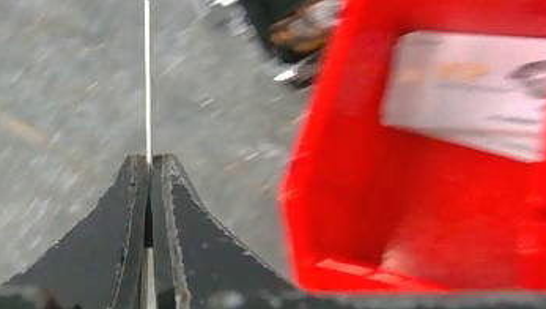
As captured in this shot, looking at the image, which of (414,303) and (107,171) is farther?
(107,171)

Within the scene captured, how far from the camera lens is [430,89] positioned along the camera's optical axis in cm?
40.4

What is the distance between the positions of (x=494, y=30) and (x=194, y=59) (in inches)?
8.59

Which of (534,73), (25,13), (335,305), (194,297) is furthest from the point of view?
(25,13)

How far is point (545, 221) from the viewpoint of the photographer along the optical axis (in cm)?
29.4

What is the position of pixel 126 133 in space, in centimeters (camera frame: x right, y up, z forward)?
(-11.4, 1.6, 51.8)

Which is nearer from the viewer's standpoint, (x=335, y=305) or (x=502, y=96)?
(x=335, y=305)

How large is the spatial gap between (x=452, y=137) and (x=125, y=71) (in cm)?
26.9

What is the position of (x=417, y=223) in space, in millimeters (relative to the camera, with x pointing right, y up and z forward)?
(77, -37, 398)

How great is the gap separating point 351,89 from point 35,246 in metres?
0.29

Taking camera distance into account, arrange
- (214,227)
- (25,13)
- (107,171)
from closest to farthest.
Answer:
(214,227)
(107,171)
(25,13)

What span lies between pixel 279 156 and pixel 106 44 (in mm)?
209

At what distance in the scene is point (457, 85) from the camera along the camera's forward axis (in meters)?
0.40

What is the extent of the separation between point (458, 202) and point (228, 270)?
324mm

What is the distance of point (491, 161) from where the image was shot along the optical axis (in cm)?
39.3

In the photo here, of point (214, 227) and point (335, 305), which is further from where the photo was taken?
point (214, 227)

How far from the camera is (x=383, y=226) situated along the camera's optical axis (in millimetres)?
405

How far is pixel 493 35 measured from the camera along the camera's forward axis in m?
0.40

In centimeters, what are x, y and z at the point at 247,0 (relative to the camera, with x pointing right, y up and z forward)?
(-1.8, 10.6, 46.5)

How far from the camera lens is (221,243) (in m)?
0.10

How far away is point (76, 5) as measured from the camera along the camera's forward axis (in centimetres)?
60.6

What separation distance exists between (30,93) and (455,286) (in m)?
0.39

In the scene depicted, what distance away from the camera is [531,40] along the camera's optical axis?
390mm
